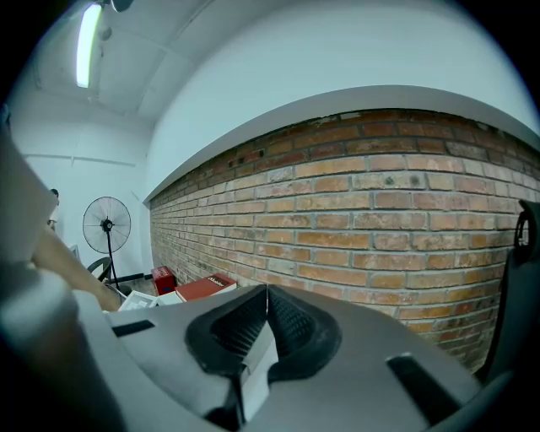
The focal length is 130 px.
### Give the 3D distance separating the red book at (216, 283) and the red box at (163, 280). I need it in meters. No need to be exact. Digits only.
0.93

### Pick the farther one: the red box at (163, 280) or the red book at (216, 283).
red box

